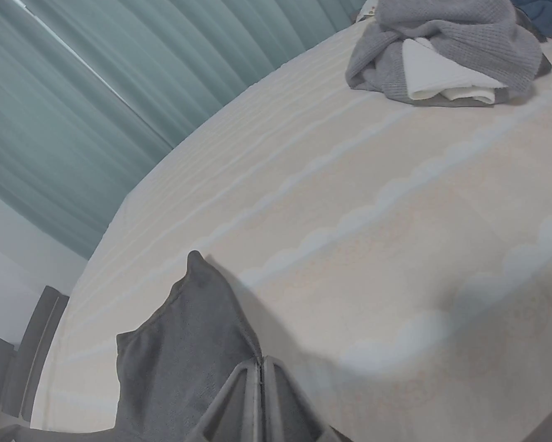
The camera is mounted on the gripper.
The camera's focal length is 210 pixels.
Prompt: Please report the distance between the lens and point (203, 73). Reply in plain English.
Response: The camera sees point (203, 73) at a depth of 1.0 m.

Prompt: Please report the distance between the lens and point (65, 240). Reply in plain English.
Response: The camera sees point (65, 240) at a depth of 1.6 m.

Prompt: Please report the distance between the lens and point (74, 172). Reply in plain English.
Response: The camera sees point (74, 172) at a depth of 1.2 m.

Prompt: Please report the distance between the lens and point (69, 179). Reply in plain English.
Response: The camera sees point (69, 179) at a depth of 1.3 m.

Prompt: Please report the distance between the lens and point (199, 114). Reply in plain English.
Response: The camera sees point (199, 114) at a depth of 1.2 m.

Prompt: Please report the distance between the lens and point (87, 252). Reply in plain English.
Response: The camera sees point (87, 252) at a depth of 1.8 m.

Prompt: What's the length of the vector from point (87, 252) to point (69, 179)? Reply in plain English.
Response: From point (87, 252) to point (69, 179) it is 0.9 m.

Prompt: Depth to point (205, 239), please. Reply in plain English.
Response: Seen from the camera, point (205, 239) lies at a depth of 0.2 m.

